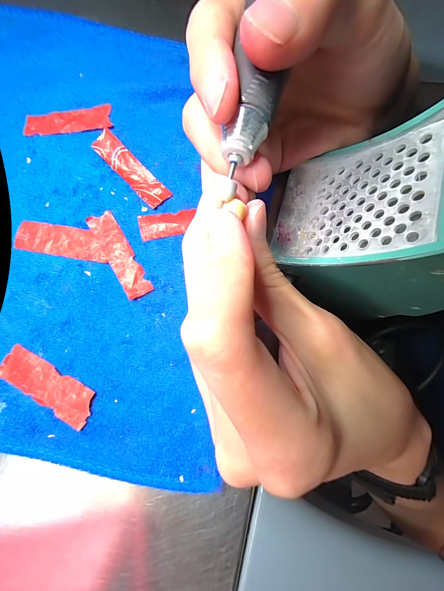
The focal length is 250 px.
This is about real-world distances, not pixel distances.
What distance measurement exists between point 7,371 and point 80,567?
0.356 ft

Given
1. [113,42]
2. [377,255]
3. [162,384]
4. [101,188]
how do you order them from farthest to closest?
[113,42], [101,188], [162,384], [377,255]

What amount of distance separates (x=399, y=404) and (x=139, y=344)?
129 millimetres

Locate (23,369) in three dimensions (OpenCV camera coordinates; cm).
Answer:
(-11.1, 4.1, 14.2)

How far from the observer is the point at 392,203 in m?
0.120

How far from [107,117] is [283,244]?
0.481 ft

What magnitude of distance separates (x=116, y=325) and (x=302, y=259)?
11.4cm

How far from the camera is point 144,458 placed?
13.6 centimetres

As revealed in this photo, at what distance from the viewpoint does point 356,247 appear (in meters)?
0.128

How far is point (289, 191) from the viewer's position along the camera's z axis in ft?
0.524

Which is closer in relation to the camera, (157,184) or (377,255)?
(377,255)

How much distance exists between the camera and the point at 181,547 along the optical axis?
131 mm

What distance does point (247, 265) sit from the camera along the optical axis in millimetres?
76

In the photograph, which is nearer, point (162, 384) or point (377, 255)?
point (377, 255)

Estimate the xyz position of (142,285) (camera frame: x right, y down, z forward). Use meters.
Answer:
(-0.048, -0.006, 0.152)

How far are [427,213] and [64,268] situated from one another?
190 millimetres

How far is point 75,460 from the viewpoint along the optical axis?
0.442ft

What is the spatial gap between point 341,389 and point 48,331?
0.156m

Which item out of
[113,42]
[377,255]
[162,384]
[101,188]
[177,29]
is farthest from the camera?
[177,29]

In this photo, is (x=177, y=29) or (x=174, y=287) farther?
(x=177, y=29)

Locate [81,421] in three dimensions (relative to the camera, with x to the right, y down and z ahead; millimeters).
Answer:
(-74, 67, 134)

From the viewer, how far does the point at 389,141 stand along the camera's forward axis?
0.430 ft

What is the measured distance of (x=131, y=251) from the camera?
0.156 metres
